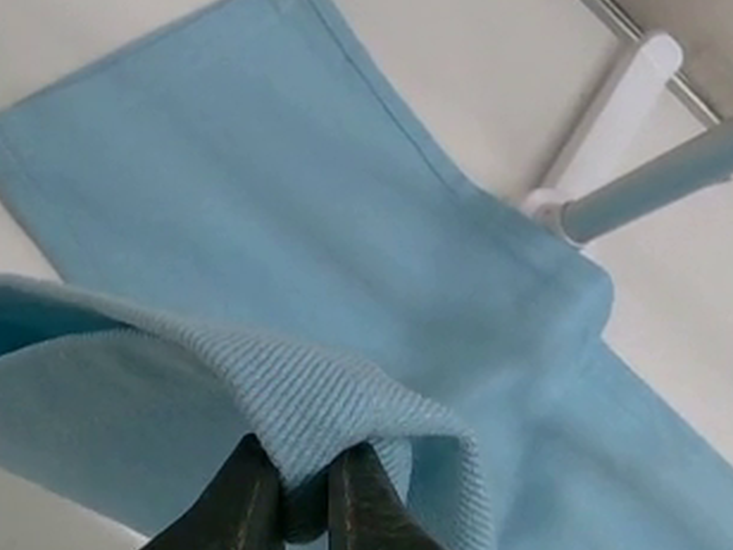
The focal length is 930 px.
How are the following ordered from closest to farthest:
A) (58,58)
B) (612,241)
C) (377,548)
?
(377,548) < (58,58) < (612,241)

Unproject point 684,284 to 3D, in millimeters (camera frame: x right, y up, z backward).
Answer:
(204, -7, -603)

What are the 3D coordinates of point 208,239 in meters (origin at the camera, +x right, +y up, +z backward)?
(-0.079, 0.017, -0.467)

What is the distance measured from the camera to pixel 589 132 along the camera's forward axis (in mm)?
582

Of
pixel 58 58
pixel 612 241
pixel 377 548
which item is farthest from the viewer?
pixel 612 241

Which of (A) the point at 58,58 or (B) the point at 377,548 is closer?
(B) the point at 377,548

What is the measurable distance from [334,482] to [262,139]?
39.6cm

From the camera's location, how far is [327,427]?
13.4 cm

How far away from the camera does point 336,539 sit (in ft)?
0.338

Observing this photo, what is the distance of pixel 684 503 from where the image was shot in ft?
1.766

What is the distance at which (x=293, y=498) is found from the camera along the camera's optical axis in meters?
0.128

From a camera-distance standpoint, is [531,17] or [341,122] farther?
[531,17]

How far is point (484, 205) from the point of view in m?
0.537

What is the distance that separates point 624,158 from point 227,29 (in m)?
0.265

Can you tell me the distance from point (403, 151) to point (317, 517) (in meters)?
0.420

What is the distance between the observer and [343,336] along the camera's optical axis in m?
0.480

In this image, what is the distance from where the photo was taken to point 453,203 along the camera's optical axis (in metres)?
0.534

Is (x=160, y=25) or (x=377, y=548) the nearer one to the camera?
(x=377, y=548)

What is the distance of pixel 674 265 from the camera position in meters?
0.603

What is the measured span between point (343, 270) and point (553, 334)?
0.383 ft

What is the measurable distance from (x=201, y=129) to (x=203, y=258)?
2.78 inches

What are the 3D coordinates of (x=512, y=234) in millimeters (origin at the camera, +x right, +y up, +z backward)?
(81, 22, -524)

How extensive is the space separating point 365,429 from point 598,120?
48.5cm
